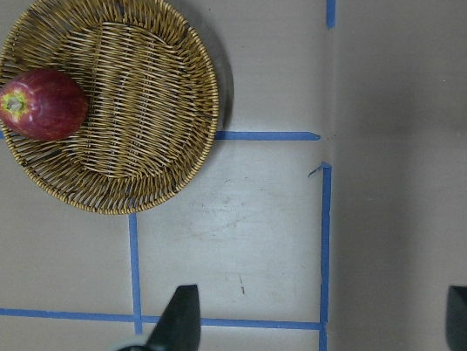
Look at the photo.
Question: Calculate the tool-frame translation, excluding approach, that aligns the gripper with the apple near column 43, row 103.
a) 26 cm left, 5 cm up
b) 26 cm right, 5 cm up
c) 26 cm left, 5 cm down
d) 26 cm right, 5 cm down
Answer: a

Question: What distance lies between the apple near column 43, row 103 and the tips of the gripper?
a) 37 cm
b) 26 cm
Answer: a

